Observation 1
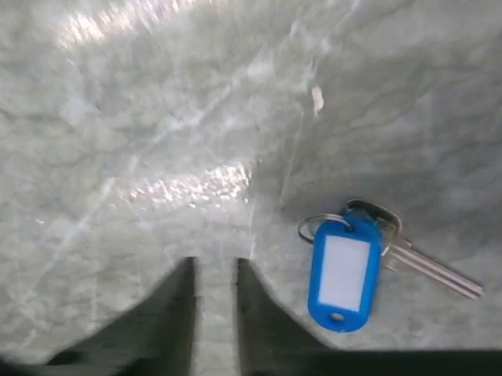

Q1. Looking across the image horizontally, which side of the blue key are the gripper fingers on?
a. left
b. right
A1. a. left

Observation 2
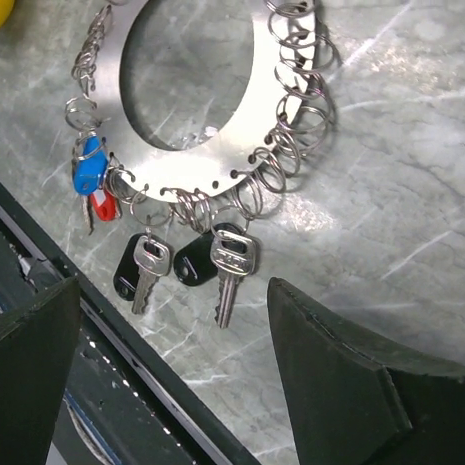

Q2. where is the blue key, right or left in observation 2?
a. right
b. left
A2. b. left

